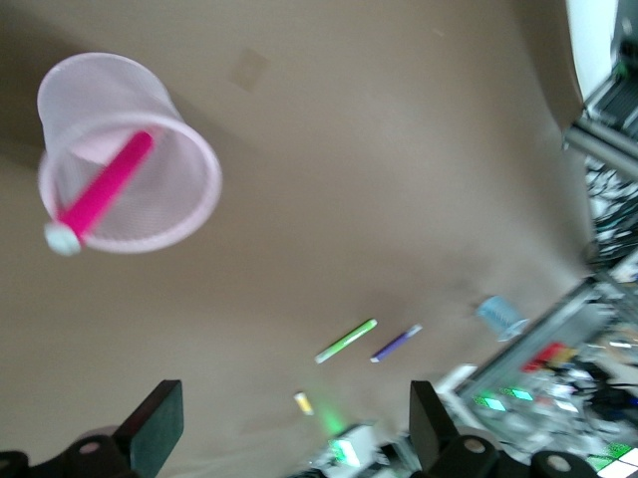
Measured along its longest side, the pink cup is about 132 mm.
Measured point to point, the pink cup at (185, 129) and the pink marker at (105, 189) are 60 mm apart.
